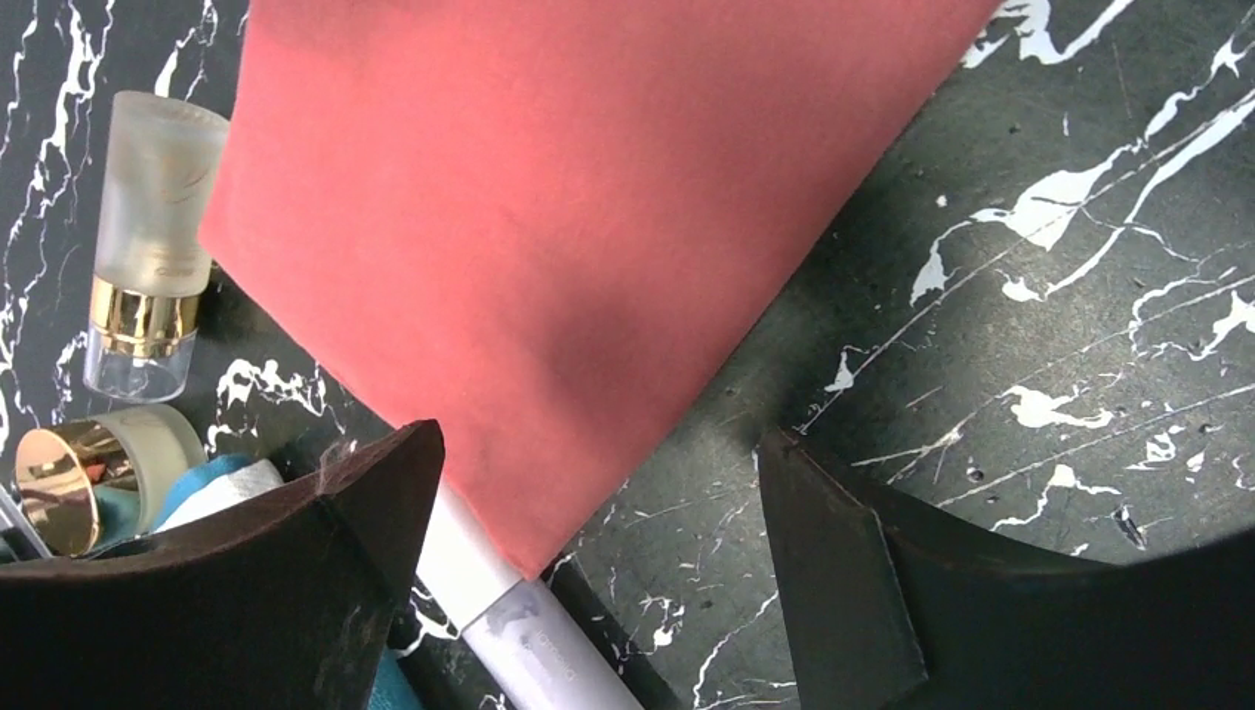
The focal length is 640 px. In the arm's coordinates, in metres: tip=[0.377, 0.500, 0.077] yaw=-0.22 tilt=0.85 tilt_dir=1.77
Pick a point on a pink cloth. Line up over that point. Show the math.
Pink cloth: pixel (537, 181)
Going straight down, the gripper lands at: (652, 410)
Offset right in the picture ~ -0.031 m
Offset up in the picture ~ 0.064 m
Picture right, in the arm's axes = (cos(yaw), sin(yaw)) = (cos(-0.22), sin(-0.22)) = (0.976, -0.218)
Picture up, in the arm's axes = (-sin(yaw), cos(yaw)) = (0.218, 0.976)
Move = offset right * picture right + offset up * picture up = -0.031 * (0.976, -0.218) + 0.064 * (0.218, 0.976) = (-0.016, 0.069) m
Target = tip + move = (0.377, 0.500) + (-0.016, 0.069) = (0.361, 0.569) m
Distance to move = sqrt((-0.016)**2 + 0.069**2) = 0.071 m
Lined up before moving (within 0.02 m)? 0.071 >= 0.02, so no
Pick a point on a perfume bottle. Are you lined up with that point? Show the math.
Perfume bottle: pixel (167, 136)
Going straight down, the gripper lands at: (652, 410)
Offset right in the picture ~ -0.177 m
Offset up in the picture ~ 0.090 m
Picture right, in the arm's axes = (cos(yaw), sin(yaw)) = (cos(-0.22), sin(-0.22)) = (0.976, -0.218)
Picture up, in the arm's axes = (-sin(yaw), cos(yaw)) = (0.218, 0.976)
Move = offset right * picture right + offset up * picture up = -0.177 * (0.976, -0.218) + 0.090 * (0.218, 0.976) = (-0.153, 0.126) m
Target = tip + move = (0.377, 0.500) + (-0.153, 0.126) = (0.224, 0.626) m
Distance to move = sqrt((-0.153)**2 + 0.126**2) = 0.198 m
Lined up (within 0.02 m)? 0.198 >= 0.02, so no
